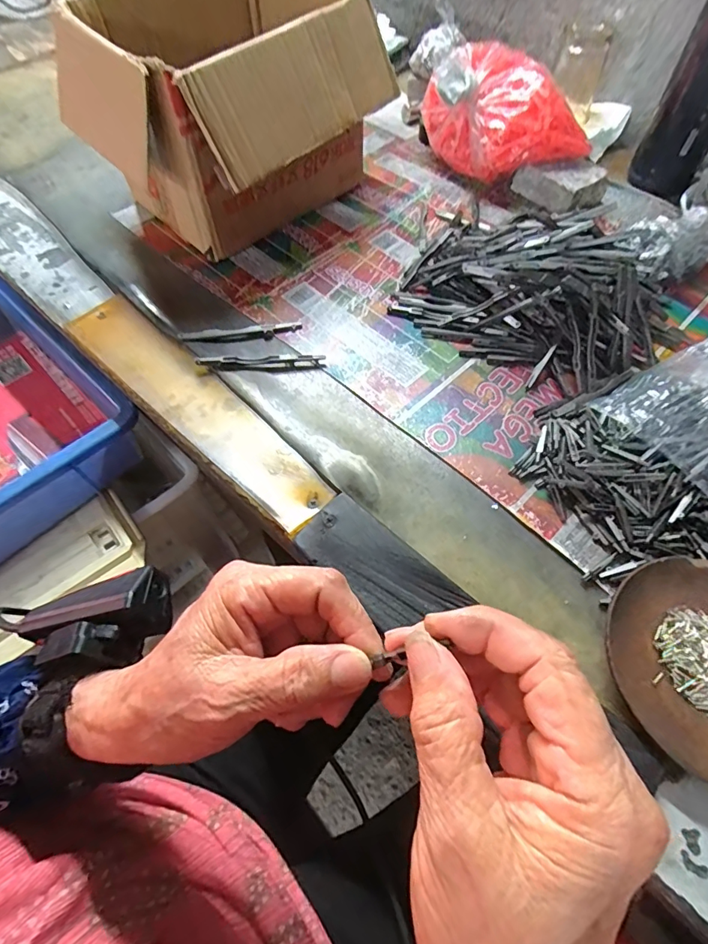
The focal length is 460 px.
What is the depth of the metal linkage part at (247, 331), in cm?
39.2
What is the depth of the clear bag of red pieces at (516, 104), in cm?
48.8
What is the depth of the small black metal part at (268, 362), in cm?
37.2
